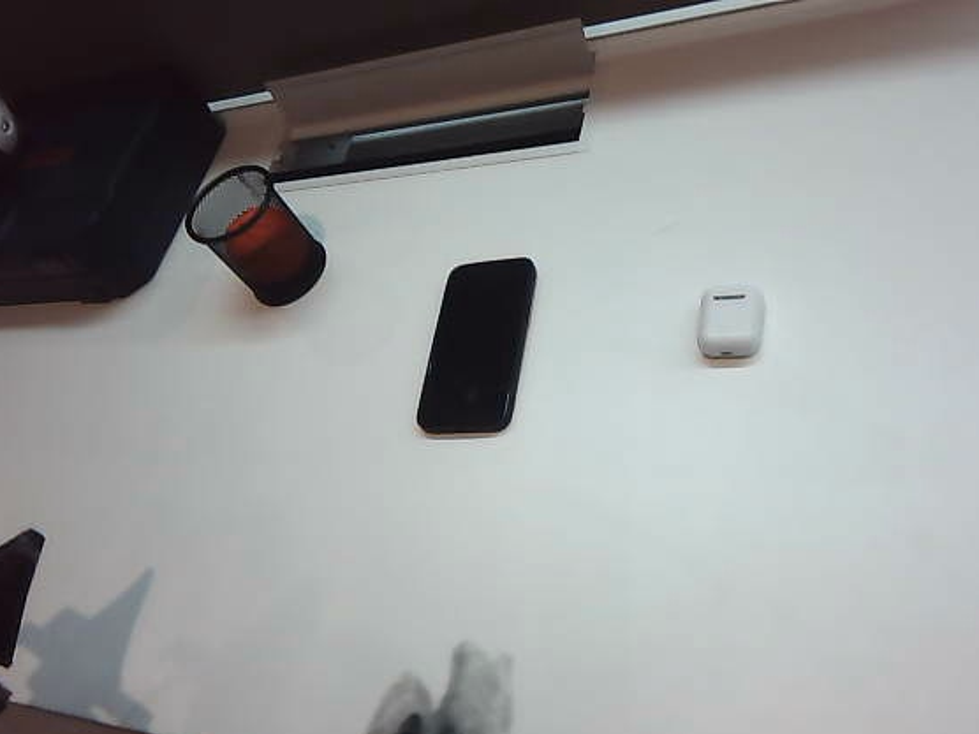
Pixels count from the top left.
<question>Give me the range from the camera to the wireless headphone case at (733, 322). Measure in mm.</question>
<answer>570 mm</answer>
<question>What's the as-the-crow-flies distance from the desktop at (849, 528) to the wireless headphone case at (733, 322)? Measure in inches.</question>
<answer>6.5 in</answer>
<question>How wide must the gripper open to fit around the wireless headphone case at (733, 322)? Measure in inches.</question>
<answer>1.8 in</answer>
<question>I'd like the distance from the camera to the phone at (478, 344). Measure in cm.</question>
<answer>65.3 cm</answer>
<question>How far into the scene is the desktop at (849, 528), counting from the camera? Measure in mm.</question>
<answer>488 mm</answer>
